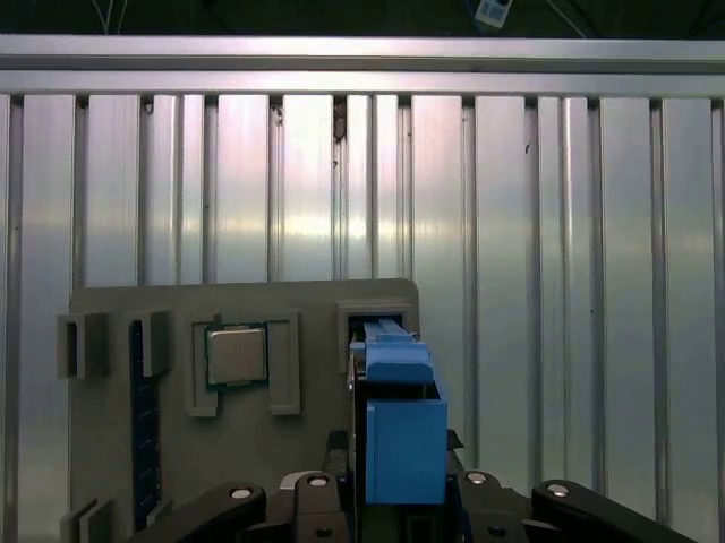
The estimated depth of the surface at [202, 101] from the camera is 277 millimeters.
In this image, the depth of the surface at [416, 33] is roughly 1123 millimeters.
The distance between the camera and the surface at [572, 141] comes out to 281 millimeters.
The surface at [685, 337] is at a depth of 279 millimeters.
The distance between the camera and the surface at [431, 62] comes out to 280 millimeters.
The camera is separated from the surface at [288, 394] by 258 millimeters.
